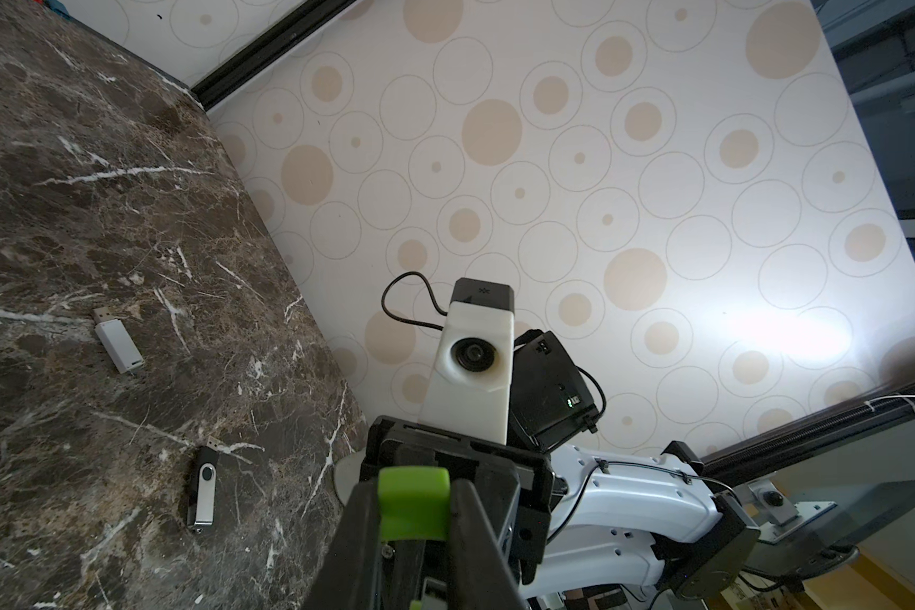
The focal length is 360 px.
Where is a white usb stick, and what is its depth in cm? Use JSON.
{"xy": [110, 329], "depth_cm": 29.0}
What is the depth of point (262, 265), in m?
0.572
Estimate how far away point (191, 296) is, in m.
0.399
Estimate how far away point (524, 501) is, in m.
0.188
